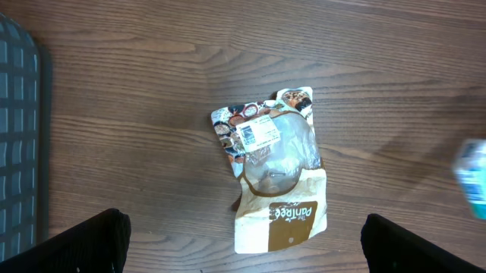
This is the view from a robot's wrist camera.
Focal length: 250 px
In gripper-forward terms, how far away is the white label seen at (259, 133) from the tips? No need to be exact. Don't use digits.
Twenty-two centimetres
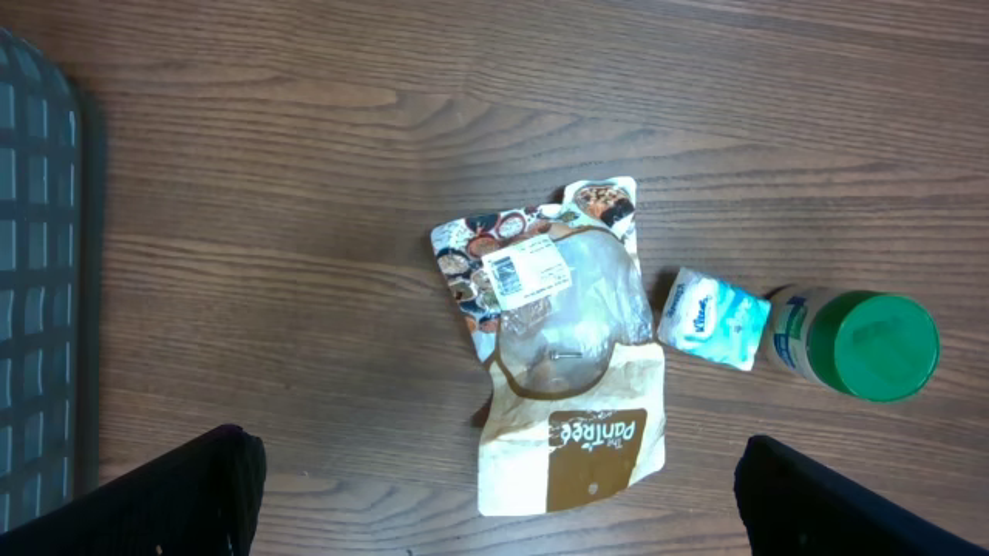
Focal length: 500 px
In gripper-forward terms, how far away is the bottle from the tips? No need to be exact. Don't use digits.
Eighteen centimetres
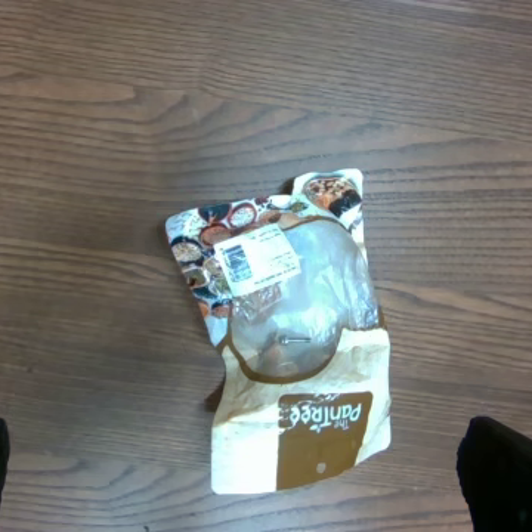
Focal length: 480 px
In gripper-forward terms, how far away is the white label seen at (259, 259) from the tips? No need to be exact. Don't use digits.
Twenty-two centimetres
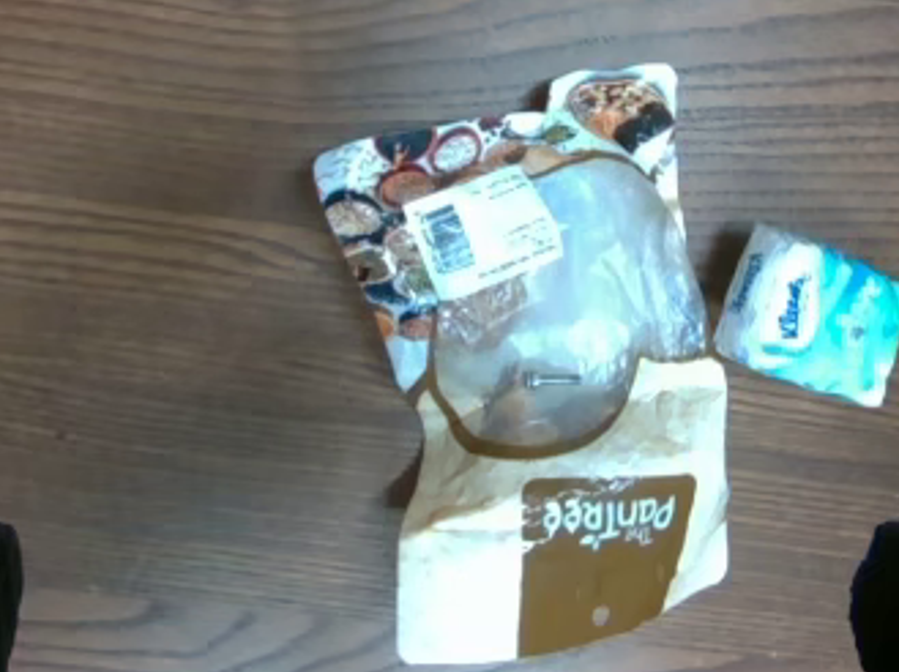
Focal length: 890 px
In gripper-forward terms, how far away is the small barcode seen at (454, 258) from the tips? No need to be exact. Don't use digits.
Twenty-one centimetres
